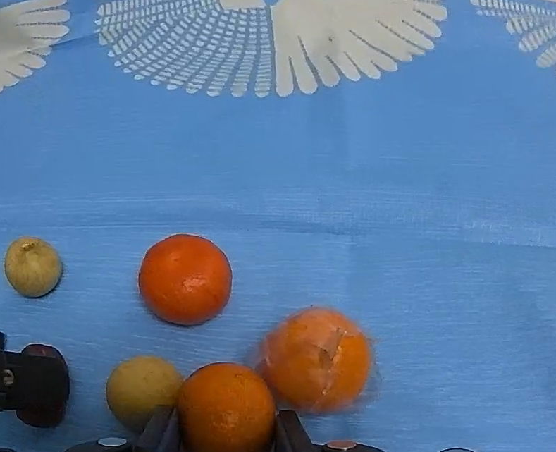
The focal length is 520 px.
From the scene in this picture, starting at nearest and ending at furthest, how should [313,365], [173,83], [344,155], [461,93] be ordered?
[313,365] < [344,155] < [461,93] < [173,83]

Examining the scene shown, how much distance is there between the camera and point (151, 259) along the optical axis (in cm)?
20.6

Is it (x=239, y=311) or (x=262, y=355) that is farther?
(x=239, y=311)

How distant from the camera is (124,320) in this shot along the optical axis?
212 millimetres

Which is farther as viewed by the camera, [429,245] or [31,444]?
[429,245]

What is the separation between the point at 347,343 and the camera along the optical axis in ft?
0.561

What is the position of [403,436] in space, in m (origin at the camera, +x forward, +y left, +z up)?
(0.171, -0.045, -0.072)

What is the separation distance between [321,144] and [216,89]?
0.086 metres

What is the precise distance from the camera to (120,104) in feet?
1.062

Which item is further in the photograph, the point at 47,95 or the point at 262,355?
the point at 47,95

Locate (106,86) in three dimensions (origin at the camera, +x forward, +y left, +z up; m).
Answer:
(0.341, 0.115, 0.099)

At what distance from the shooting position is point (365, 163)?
265mm

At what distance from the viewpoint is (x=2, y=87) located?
0.370m

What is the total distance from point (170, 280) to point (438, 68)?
22.4 cm

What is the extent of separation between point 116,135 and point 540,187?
238 mm

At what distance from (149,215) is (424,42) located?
222 millimetres

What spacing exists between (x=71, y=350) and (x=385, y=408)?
128 millimetres

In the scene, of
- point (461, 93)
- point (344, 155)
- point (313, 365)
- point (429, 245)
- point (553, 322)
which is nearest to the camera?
point (313, 365)

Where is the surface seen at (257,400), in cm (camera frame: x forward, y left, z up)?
(14.4, 0.5, -4.9)

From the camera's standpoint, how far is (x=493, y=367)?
18.4 cm

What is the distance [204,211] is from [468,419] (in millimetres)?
150

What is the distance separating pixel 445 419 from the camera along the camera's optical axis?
0.568ft

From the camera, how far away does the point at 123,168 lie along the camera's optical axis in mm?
278
